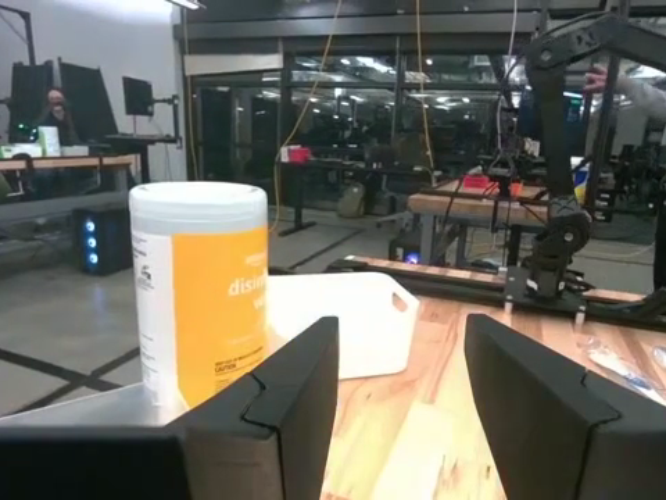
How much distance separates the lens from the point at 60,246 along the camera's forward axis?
3910mm

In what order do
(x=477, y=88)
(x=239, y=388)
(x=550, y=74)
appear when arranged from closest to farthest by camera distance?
(x=239, y=388), (x=550, y=74), (x=477, y=88)

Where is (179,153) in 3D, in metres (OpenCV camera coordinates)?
(-1.632, -1.033, 4.949)

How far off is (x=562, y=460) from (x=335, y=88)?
202.03 inches

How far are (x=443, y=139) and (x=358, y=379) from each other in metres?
4.35

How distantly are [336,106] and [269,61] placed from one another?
925 mm

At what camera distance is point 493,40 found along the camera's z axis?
4.24 metres

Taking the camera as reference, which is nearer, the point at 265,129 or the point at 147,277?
the point at 147,277

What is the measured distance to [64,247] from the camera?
3938 millimetres

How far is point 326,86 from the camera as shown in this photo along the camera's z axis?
16.094ft

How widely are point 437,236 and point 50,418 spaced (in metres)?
2.16

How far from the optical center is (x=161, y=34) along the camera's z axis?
4999mm

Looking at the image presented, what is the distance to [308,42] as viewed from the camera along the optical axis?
192.77 inches

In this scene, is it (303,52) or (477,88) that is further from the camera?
(303,52)

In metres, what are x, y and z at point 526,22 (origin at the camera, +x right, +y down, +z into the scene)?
(1.821, -2.135, 4.086)

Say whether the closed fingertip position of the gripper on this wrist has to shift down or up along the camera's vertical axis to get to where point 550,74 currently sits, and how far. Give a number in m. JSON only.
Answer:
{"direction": "up", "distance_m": 0.275}

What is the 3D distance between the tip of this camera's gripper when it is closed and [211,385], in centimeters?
30.0

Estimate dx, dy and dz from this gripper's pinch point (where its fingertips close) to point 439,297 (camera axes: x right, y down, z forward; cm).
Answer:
(16.9, 6.4, 66.9)

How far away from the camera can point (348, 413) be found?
1.454ft

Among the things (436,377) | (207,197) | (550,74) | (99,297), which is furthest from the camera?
(99,297)

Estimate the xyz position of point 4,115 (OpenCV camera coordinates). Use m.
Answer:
(-2.461, -1.008, 3.554)

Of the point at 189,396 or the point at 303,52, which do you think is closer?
the point at 189,396

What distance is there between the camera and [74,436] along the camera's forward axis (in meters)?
0.04

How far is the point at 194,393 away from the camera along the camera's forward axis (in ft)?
1.21

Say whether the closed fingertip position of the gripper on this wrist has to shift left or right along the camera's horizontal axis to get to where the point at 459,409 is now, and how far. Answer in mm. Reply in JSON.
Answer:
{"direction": "right", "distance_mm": 112}

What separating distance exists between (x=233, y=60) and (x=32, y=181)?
2.63 meters

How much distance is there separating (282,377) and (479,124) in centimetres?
472.8
